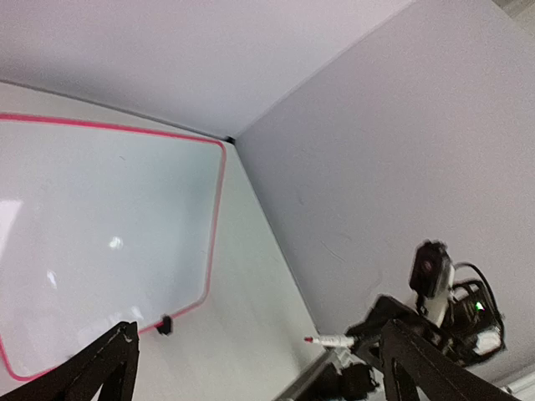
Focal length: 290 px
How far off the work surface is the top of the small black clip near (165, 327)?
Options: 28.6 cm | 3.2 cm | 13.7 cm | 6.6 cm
3.2 cm

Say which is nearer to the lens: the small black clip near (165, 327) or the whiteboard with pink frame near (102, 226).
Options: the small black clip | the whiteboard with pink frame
the whiteboard with pink frame

